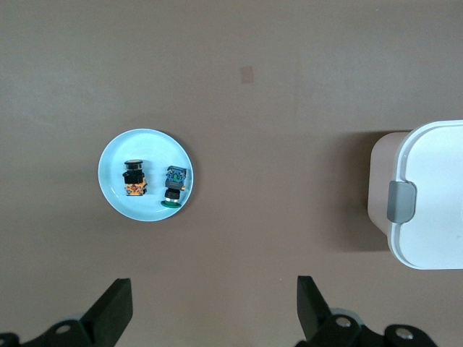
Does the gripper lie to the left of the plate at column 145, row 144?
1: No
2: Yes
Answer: 1: No
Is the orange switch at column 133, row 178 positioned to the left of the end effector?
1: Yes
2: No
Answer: 1: Yes
